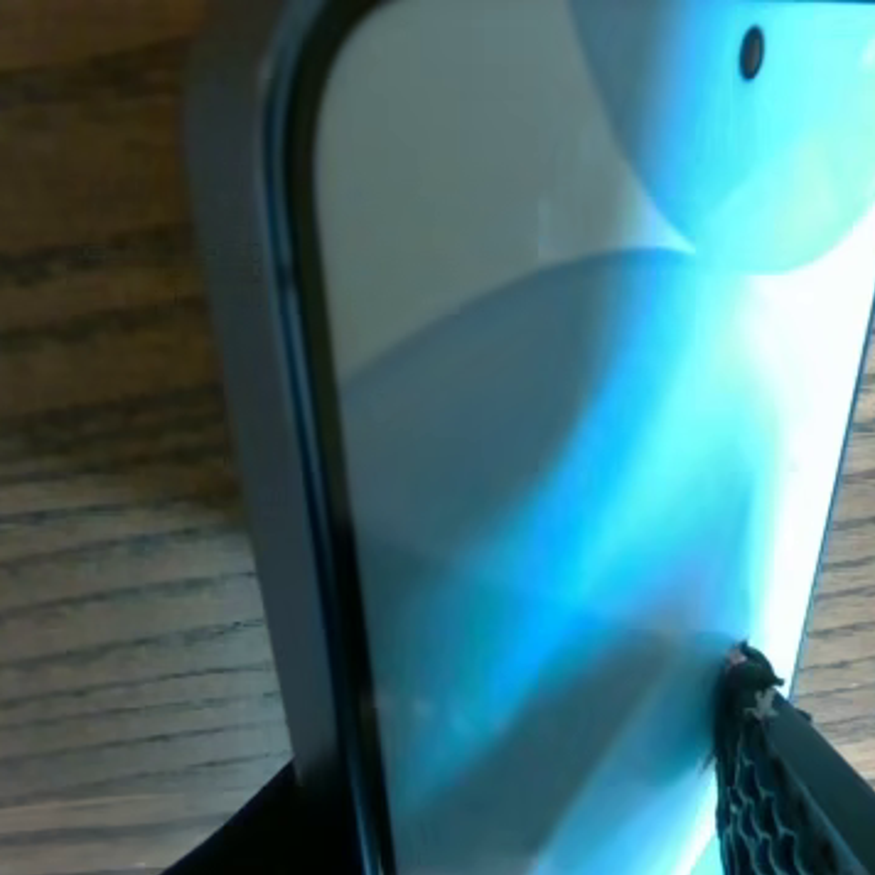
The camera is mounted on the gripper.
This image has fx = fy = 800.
How long is a straight line from the fingertips to the phone at (627,340) in centimetres? Reply in plain English.
approx 4.9 cm
